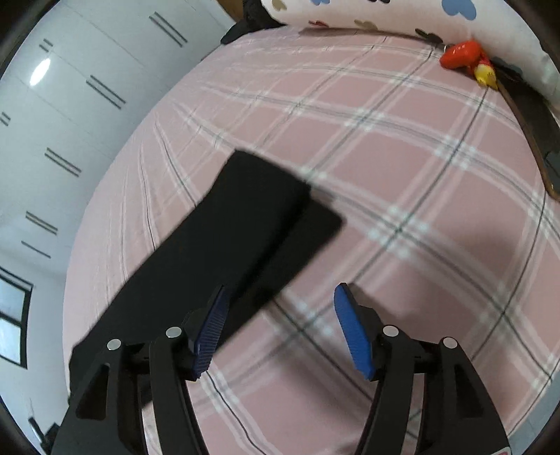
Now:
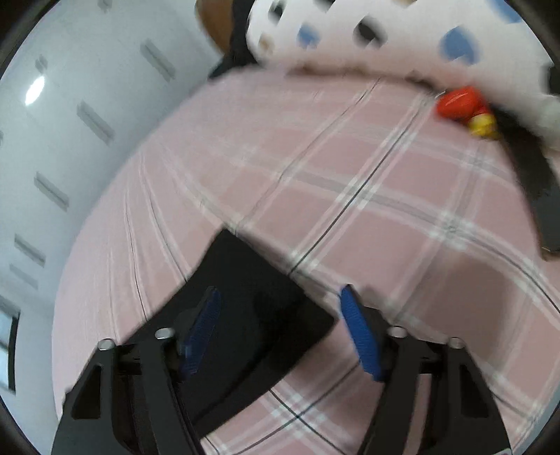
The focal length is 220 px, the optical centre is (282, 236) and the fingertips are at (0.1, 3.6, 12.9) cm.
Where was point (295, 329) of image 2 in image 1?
[301, 230]
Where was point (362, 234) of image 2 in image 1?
[368, 149]
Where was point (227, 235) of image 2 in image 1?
[239, 153]
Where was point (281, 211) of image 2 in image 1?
[292, 136]
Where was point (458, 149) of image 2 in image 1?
[463, 91]
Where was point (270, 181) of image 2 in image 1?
[282, 114]
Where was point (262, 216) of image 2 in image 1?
[274, 142]
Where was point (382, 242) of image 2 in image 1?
[387, 155]
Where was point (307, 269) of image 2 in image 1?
[316, 181]
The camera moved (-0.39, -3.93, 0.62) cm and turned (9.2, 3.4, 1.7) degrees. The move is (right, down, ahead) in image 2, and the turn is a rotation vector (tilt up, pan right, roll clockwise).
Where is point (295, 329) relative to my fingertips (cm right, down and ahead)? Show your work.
In image 1: (301, 230)
Lens distortion: too large to triangulate
Depth ~ 13.6 cm
Right of the camera ~ 0.9 cm
Down from the camera ~ 6.2 cm
Offset = (right, down, depth) - fingertips = (0.9, 6.2, 13.6) - (0.1, 3.6, 12.9) = (0.8, 2.6, 0.7) cm
Between the fingers? no
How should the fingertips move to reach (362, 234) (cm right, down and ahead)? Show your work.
In image 1: (368, 149)
Lens distortion: too large to triangulate
Depth ~ 14.9 cm
Right of the camera ~ 5.6 cm
Down from the camera ~ -0.1 cm
Offset = (right, down, depth) - fingertips = (5.6, -0.1, 14.9) - (0.1, 3.6, 12.9) = (5.5, -3.7, 2.0) cm
Between the fingers? no
